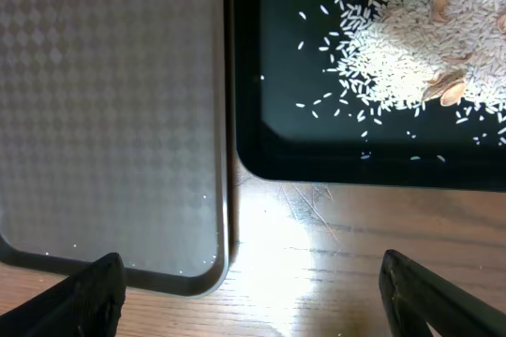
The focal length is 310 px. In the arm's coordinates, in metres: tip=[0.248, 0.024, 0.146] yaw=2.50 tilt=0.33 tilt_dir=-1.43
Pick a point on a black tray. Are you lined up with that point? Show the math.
Black tray: at (300, 148)
Spot straight below the gripper: (288, 186)
Error right in the image ≈ 0.004 m
Error up in the image ≈ 0.022 m
Image right, in the arm's axes = (cos(yaw), sin(yaw)) = (cos(2.50), sin(2.50)) = (-0.801, 0.598)
Image up, in the arm's axes = (-sin(yaw), cos(yaw)) = (-0.598, -0.801)
Move = error right × image right + error up × image up = 0.004 × (-0.801, 0.598) + 0.022 × (-0.598, -0.801) = (-0.016, -0.015) m
Target = tip + move = (0.248, 0.024) + (-0.016, -0.015) = (0.232, 0.009) m
Distance to move = √((-0.016)² + (-0.015)²) = 0.022 m
Lined up (within 0.02 m)? 0.022 ≥ 0.02, so no
